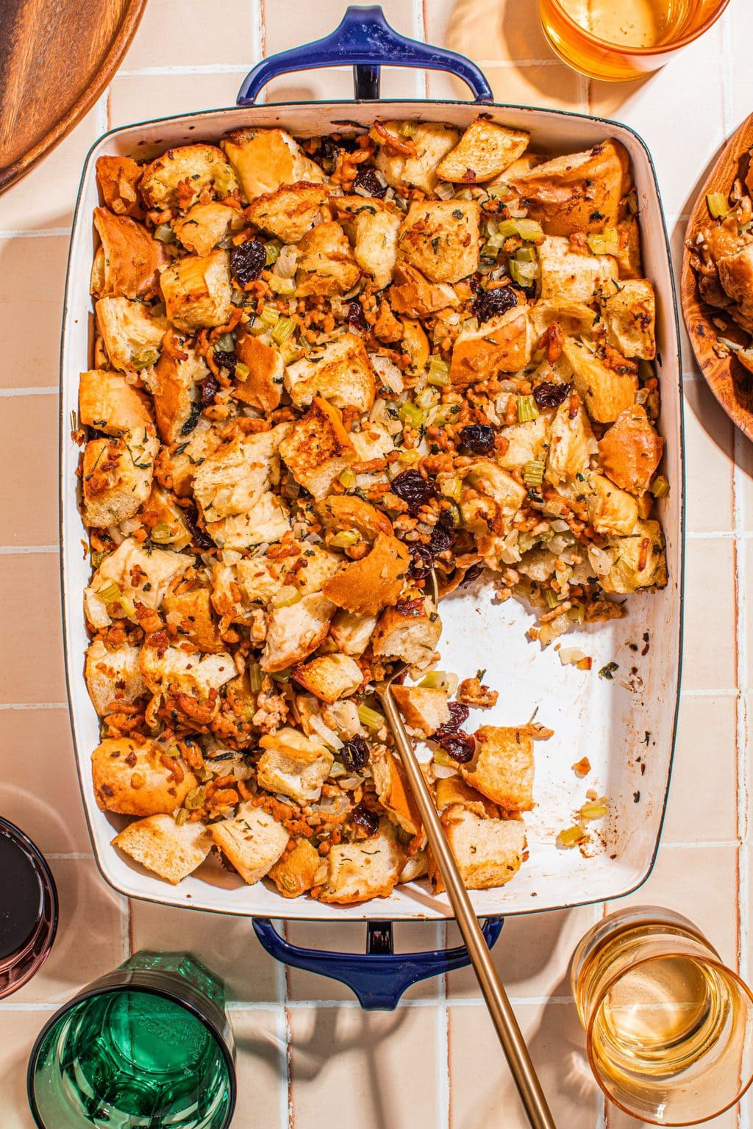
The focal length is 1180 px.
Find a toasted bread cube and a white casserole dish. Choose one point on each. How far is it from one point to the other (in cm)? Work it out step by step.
Toasted bread cube: at (577, 190), depth ~ 48.3 cm
White casserole dish: at (472, 620), depth ~ 53.1 cm
Difference across the image ~ 18.3 cm
Depth difference = 53.1 - 48.3 = 4.8 cm
Distance = sqrt(difference across the image**2 + depth difference**2) = sqrt(18.3**2 + 4.8**2) = 18.9 cm
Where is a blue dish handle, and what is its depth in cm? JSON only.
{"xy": [373, 964], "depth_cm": 49.8}
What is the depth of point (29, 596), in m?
0.56
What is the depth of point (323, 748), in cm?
48.3
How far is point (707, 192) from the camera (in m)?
0.53
